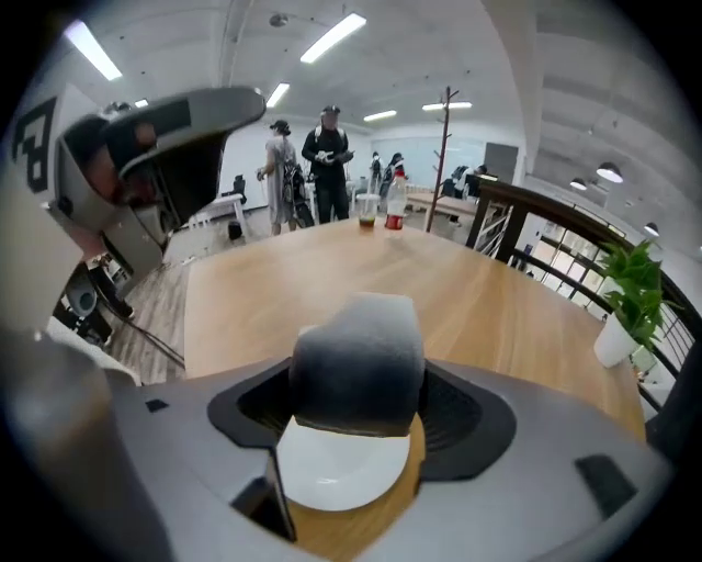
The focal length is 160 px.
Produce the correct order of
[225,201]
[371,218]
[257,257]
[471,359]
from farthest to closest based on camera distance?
[225,201], [371,218], [257,257], [471,359]

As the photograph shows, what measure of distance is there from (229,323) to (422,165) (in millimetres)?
6492

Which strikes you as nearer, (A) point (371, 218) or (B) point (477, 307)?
(B) point (477, 307)

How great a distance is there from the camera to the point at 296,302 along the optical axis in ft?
1.001

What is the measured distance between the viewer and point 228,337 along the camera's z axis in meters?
0.232

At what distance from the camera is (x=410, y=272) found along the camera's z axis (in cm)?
38.8

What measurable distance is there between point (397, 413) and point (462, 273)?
1.368 feet

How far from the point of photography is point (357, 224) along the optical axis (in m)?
0.682

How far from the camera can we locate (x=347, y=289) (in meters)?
0.339

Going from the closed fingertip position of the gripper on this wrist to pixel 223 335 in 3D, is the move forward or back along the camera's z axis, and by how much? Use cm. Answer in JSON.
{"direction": "forward", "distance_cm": 12.7}

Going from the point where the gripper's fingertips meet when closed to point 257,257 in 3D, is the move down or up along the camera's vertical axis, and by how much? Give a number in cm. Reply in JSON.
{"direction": "up", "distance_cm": 11.7}

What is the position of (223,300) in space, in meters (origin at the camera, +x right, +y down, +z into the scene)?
(-0.280, 0.046, 0.302)

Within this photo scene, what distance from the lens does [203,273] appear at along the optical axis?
378 mm

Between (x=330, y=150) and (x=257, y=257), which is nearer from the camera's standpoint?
(x=257, y=257)

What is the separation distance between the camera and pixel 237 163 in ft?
12.301

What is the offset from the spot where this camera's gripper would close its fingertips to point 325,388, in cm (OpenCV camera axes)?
(-0.8, 0.5, -2.8)

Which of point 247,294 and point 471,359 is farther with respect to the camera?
point 247,294

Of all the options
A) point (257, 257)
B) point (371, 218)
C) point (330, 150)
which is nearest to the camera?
point (257, 257)

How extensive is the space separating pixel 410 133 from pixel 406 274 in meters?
6.591

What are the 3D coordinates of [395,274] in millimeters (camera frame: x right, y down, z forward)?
(98, -9, 380)

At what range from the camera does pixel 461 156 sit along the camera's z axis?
149.83 inches

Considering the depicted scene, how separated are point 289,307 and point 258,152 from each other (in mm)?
6044

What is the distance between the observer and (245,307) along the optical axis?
11.33 inches

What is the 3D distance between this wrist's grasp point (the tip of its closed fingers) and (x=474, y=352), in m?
0.233

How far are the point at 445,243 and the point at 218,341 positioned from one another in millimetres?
690

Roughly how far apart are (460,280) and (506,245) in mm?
407

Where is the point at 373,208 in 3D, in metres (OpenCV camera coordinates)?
(0.079, -0.278, 0.619)
